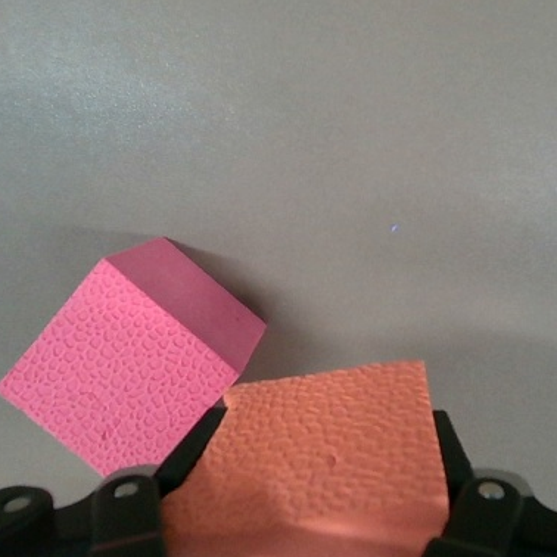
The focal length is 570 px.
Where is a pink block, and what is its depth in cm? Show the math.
Position in the image: (148, 344)
Edges: (66, 444), (205, 274)
Size in the image = √((205 - 66)² + (444 - 274)²) = 220 px
Real size ≈ 7.9 cm
Distance from the camera = focal length · real size / size in the image = 570 · 7.9 / 220 = 20.5 cm
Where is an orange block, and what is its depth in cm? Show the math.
Position in the image: (316, 488)
Edges: (190, 475), (442, 475)
Size in the image = 442 - 190 = 252 px
Real size ≈ 5.0 cm
Distance from the camera = focal length · real size / size in the image = 570 · 5.0 / 252 = 11.3 cm
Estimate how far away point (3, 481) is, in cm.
26.0
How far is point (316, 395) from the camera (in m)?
0.140
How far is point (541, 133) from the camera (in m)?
0.241
